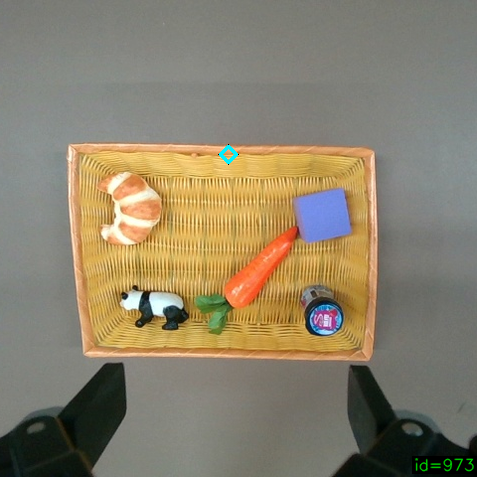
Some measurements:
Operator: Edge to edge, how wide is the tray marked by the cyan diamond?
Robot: My estimate is 27.9 cm.
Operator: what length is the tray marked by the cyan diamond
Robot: Maybe 39.9 cm.
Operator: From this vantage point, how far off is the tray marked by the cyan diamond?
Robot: Looks like 49.6 cm.
